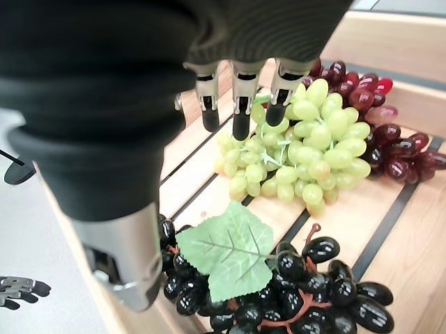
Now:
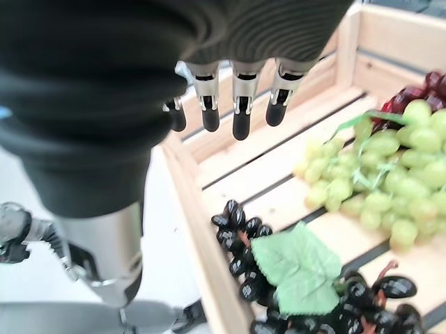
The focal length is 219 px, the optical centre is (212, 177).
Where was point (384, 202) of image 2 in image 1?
[290, 173]
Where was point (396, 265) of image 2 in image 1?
[319, 227]
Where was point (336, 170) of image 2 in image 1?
[247, 156]
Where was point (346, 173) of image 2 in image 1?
[256, 156]
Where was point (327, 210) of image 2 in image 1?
[252, 197]
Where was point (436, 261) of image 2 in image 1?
[348, 213]
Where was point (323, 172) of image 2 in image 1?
[238, 161]
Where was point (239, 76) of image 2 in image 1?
on the gripper
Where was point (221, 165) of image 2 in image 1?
hidden
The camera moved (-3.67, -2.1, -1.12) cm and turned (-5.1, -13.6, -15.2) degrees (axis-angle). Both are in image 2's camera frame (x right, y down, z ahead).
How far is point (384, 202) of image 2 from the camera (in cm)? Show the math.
In image 1: (290, 173)
Lens distortion: small
With the camera's turn undone = (290, 173) rotated by (5.1, 13.6, 15.2) degrees = (356, 183)
Parallax in x = 356 − 384 = -28 px
Pixels from centre = 356 − 212 = 144 px
Depth = (focal length × move right − pixels from centre × move ahead) ÷ parallax = (219 × (-3.67) − 144 × (-1.12)) ÷ (-28) = (-803.73 − (-161.28)) ÷ (-28) = -642.45 ÷ (-28) = 22.9 cm
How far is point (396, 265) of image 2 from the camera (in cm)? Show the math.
In image 1: (319, 227)
Lens distortion: small
With the camera's turn undone = (319, 227) rotated by (5.1, 13.6, 15.2) degrees = (371, 250)
Parallax in x = 371 − 396 = -25 px
Pixels from centre = 371 − 212 = 159 px
Depth = (focal length × move right − pixels from centre × move ahead) ÷ parallax = (219 × (-3.67) − 159 × (-1.12)) ÷ (-25) = (-803.73 − (-178.08)) ÷ (-25) = -625.65 ÷ (-25) = 25.0 cm
